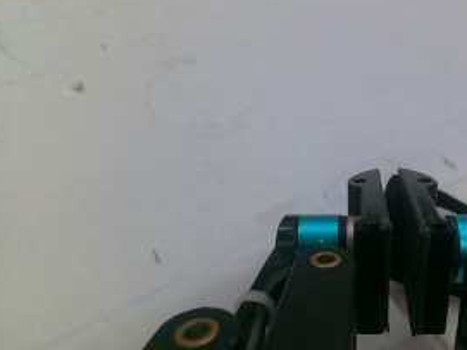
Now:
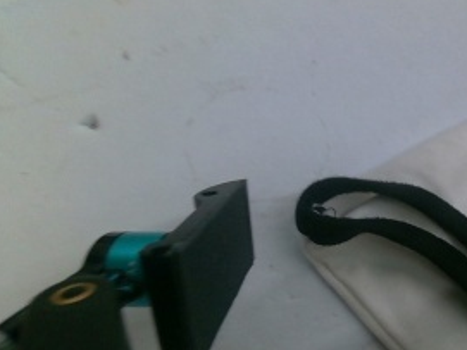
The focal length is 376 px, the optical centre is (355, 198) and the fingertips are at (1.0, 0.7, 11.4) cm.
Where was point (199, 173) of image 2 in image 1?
[156, 114]
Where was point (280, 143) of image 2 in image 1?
[217, 94]
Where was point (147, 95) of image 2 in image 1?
[118, 70]
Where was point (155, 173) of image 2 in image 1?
[124, 115]
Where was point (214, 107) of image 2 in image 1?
[168, 75]
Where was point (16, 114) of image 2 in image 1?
[24, 84]
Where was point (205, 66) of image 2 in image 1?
[163, 50]
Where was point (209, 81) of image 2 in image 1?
[165, 59]
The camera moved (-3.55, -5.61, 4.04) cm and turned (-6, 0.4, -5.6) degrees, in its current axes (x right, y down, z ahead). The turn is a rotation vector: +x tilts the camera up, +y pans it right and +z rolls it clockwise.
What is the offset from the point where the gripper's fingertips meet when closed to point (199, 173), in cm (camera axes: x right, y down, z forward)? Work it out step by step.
Same point in image 1: (156, 114)
Lens distortion: small
Corrected for the turn = (156, 114) rotated by (6, -0.4, 5.6) degrees = (158, 51)
Shift in y = 51 - 173 = -122 px
Pixels from centre = 51 - 198 = -147 px
Depth = (focal length · move down - pixels from centre · move ahead) / shift = (376 · (-5.61) - (-147) · 4.04) / (-122) = (-2109.36 - (-593.88)) / (-122) = -1515.48 / (-122) = 12.4 cm
Right of the camera = (x - centre x) · depth / focal length = (199 - 355) · 12.4 / 376 = -5.1 cm
Down from the camera = (y - centre y) · depth / focal length = (173 - 198) · 12.4 / 376 = -0.8 cm
From the fingertips = (right, down, depth) - fingertips = (-5.1, -0.8, 12.4) - (1.0, 0.7, 11.4) = (-6.1, -1.5, 1.0) cm
Is that point where the fingertips would close? no
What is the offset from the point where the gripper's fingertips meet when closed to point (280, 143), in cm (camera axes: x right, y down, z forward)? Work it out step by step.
Same point in image 1: (217, 94)
Lens distortion: small
Corrected for the turn = (217, 94) rotated by (6, -0.4, 5.6) degrees = (222, 36)
Shift in y = 36 - 143 = -107 px
Pixels from centre = 36 - 198 = -162 px
Depth = (focal length · move down - pixels from centre · move ahead) / shift = (376 · (-5.61) - (-162) · 4.04) / (-107) = (-2109.36 - (-654.48)) / (-107) = -1454.88 / (-107) = 13.6 cm
Right of the camera = (x - centre x) · depth / focal length = (280 - 355) · 13.6 / 376 = -2.7 cm
Down from the camera = (y - centre y) · depth / focal length = (143 - 198) · 13.6 / 376 = -2.0 cm
From the fingertips = (right, down, depth) - fingertips = (-2.7, -2.0, 13.6) - (1.0, 0.7, 11.4) = (-3.7, -2.7, 2.2) cm
Is that point where the fingertips would close? no
